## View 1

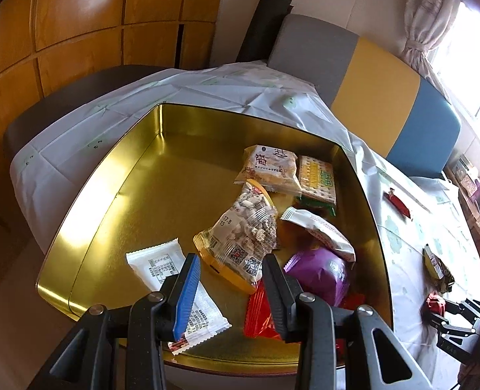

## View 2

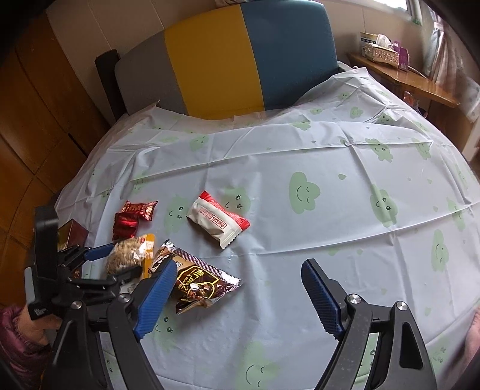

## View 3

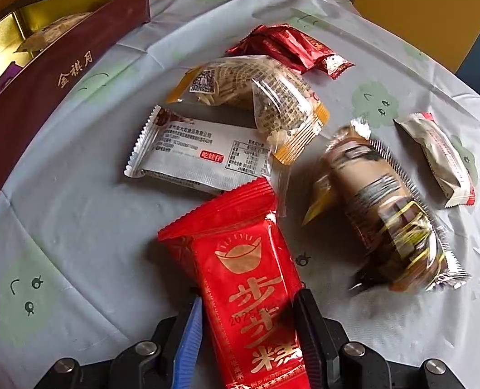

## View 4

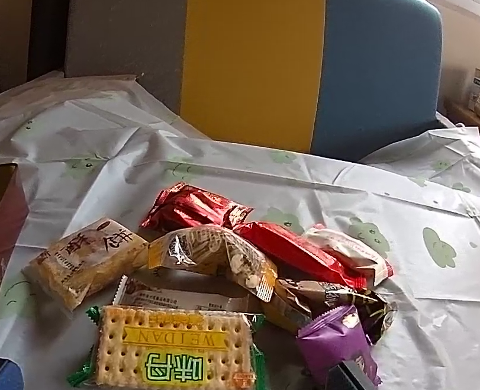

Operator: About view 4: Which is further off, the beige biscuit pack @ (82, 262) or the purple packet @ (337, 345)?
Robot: That would be the beige biscuit pack.
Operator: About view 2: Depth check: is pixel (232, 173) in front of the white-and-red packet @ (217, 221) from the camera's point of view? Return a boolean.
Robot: false
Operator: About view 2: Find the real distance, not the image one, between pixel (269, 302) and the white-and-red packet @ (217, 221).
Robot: About 0.118 m, straight-line.
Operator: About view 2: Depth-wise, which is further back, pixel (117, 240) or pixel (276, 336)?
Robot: Pixel (117, 240) lies farther out.
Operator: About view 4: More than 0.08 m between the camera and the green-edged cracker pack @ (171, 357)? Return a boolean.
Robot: true
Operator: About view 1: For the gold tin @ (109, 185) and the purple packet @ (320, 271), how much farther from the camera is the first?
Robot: 0.029 m farther.
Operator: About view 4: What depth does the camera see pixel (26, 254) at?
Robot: 0.264 m.
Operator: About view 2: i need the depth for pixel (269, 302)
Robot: It's about 0.180 m away.
